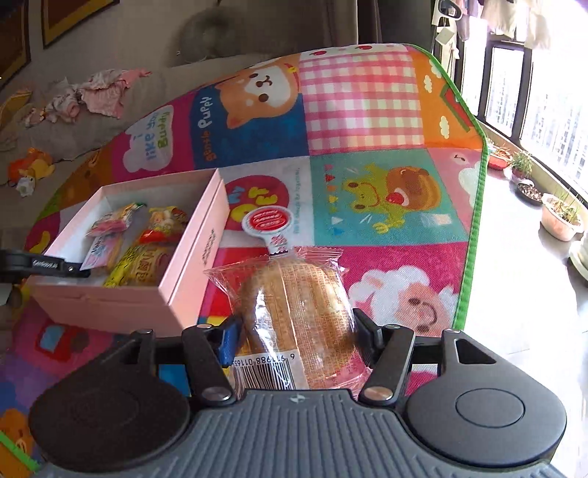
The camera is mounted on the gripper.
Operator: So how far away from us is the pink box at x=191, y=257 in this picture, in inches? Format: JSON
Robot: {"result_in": 9.0}
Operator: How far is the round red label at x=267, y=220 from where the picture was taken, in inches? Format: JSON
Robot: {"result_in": 12.7}
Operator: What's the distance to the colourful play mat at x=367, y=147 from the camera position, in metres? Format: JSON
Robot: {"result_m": 0.413}
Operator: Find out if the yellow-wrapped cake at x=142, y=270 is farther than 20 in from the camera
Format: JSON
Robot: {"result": false}
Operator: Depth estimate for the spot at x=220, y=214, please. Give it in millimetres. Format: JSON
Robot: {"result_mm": 321}
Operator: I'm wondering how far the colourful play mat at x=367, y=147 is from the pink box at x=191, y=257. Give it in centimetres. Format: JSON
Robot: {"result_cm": 32.5}
